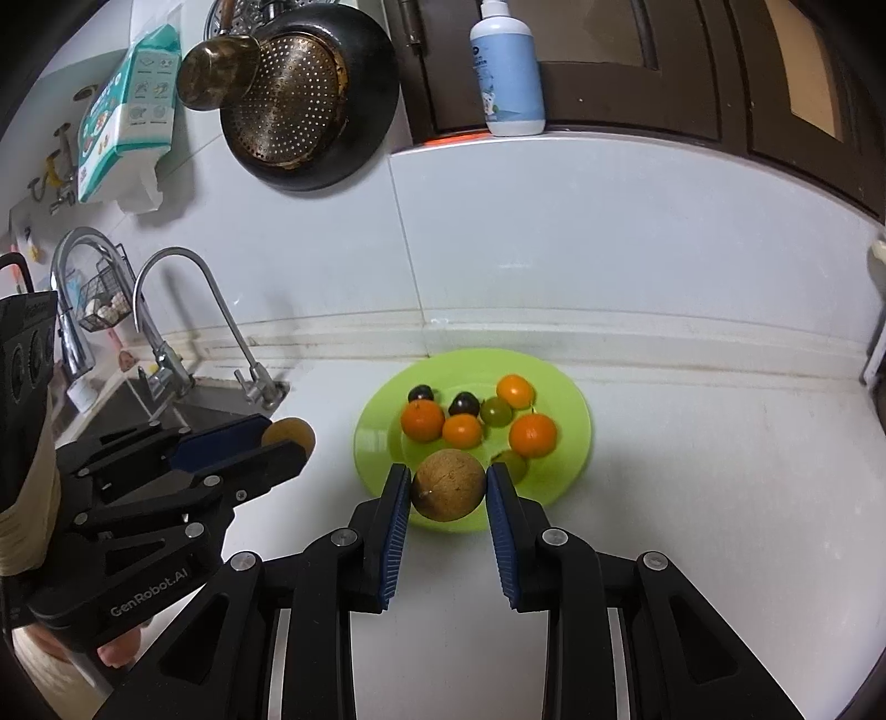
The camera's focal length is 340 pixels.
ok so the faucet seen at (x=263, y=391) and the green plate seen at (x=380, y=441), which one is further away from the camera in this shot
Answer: faucet
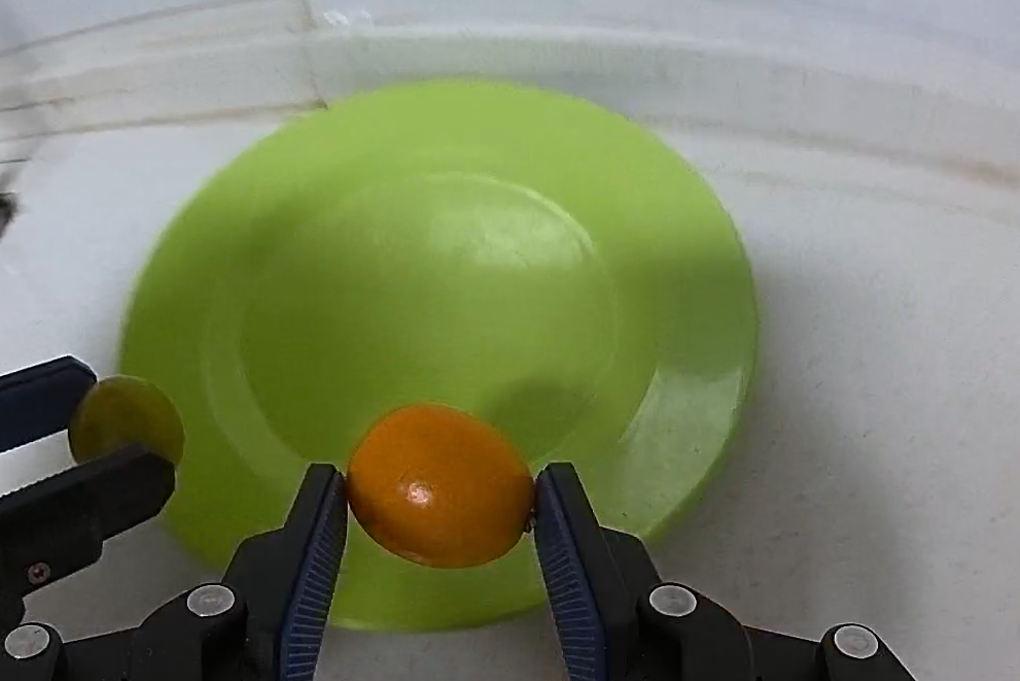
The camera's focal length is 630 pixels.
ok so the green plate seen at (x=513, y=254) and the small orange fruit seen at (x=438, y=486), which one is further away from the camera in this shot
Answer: green plate
